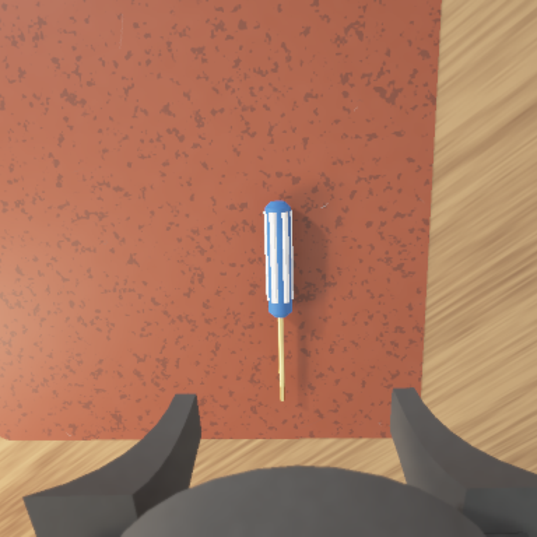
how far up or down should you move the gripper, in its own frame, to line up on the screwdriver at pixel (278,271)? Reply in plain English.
A correction of 1.4 cm up.
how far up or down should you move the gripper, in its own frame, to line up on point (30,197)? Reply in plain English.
A correction of 4.9 cm up.
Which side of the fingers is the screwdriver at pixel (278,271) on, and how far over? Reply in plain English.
Just about 0.6 cm left.
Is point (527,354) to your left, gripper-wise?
No
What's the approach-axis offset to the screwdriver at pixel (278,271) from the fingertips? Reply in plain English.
The screwdriver at pixel (278,271): 9.2 cm.
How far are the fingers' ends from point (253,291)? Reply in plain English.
It's 10.8 cm.
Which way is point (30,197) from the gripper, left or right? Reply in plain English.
Easy: left.
